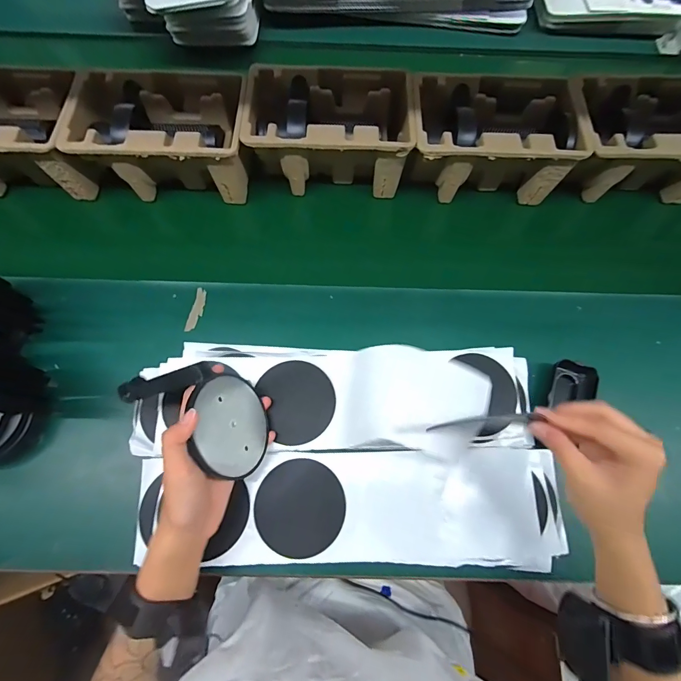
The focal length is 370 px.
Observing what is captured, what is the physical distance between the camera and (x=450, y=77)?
0.515 meters

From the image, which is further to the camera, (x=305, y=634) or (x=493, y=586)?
(x=493, y=586)

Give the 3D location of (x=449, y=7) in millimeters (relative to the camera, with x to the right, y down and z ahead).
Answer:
(207, -633, 702)

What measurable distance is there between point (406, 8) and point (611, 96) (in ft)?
1.382

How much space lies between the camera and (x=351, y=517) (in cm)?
40.2

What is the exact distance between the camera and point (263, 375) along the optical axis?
1.415ft

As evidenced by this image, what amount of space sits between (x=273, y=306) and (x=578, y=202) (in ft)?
1.702

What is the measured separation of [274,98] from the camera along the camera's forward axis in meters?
0.528

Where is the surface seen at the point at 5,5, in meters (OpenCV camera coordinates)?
(-0.962, -0.962, 1.062)

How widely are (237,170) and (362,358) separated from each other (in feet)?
1.036

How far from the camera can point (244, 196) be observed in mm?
560

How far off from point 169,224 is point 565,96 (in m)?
0.618

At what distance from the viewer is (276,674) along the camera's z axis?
259mm

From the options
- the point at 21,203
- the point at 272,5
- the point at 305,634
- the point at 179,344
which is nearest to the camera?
the point at 305,634

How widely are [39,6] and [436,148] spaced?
1450mm

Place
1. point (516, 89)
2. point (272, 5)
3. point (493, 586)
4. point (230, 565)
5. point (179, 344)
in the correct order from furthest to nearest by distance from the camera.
point (493, 586) > point (272, 5) > point (516, 89) > point (179, 344) > point (230, 565)

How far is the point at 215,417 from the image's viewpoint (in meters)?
0.340

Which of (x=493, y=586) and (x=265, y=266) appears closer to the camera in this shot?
(x=265, y=266)

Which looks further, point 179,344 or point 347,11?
point 347,11

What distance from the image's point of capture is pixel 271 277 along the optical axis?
0.732 metres

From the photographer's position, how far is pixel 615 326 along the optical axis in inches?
19.81

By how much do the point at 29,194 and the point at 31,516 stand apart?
47.9 centimetres

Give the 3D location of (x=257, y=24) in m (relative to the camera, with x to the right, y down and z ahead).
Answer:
(-0.152, -0.580, 0.680)
